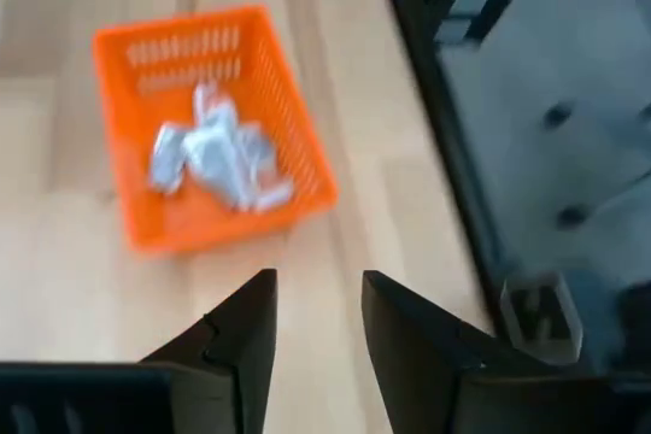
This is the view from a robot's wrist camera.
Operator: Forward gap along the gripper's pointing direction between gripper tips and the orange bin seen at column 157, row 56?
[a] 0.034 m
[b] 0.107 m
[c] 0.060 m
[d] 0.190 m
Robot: d
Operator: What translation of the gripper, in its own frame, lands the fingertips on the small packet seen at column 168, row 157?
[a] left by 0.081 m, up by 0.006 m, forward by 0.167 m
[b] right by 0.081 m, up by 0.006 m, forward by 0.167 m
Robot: a
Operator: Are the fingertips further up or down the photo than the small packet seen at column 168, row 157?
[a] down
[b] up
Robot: a
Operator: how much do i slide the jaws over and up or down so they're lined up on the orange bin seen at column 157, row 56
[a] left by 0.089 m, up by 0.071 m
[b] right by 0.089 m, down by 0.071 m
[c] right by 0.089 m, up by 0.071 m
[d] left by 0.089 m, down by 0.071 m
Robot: a
